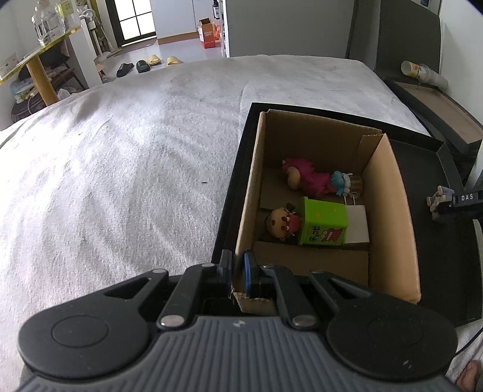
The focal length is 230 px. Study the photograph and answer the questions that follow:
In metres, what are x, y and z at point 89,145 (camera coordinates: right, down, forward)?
(-0.287, -0.109, 0.356)

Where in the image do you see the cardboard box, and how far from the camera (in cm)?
[389, 217], 16.8 cm

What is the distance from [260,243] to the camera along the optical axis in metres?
0.217

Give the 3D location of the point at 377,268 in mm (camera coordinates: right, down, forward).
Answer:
(129, 61, 172)

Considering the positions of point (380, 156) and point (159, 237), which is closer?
point (380, 156)

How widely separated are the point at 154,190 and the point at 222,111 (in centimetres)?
19.4

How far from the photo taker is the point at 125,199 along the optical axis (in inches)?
10.68

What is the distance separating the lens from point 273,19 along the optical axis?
1044mm

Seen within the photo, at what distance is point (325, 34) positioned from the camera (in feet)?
3.559

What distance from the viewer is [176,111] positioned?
0.386 metres

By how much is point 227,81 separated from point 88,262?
444mm

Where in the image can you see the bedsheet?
(121,150)

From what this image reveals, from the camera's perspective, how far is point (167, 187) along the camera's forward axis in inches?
10.94

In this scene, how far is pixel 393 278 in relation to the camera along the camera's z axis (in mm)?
141

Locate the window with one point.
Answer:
(135,18)

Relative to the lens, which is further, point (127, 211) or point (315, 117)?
point (127, 211)

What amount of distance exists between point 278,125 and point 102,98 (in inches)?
20.87

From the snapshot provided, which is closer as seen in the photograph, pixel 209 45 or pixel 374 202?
pixel 374 202

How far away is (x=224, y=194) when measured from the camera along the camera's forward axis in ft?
0.879

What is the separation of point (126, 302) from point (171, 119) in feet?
1.201
